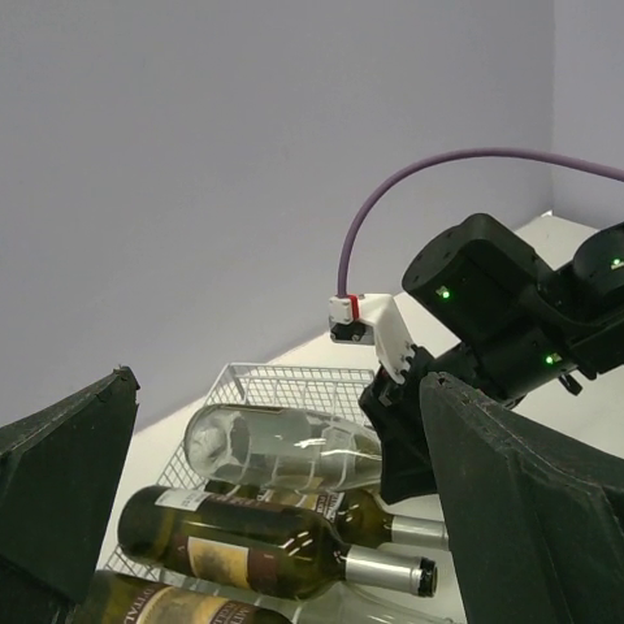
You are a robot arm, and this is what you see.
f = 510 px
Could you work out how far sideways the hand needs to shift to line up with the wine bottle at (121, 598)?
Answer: Left: 14 cm.
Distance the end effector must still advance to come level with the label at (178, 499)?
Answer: 9 cm.
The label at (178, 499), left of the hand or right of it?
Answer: Left.
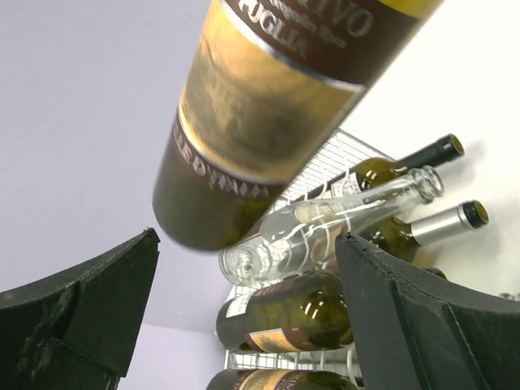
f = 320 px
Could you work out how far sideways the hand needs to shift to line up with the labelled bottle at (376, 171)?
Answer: Right: 16 cm.
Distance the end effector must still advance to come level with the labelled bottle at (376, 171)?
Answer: 21 cm.
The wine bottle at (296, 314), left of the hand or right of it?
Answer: Right.
